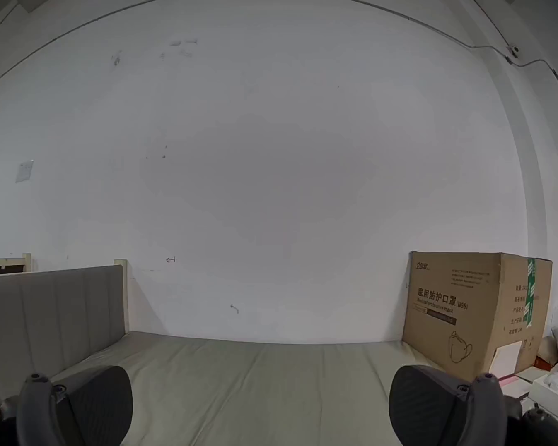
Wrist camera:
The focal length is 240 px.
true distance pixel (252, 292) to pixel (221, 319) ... 21cm
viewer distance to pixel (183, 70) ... 123cm
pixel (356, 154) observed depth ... 122cm
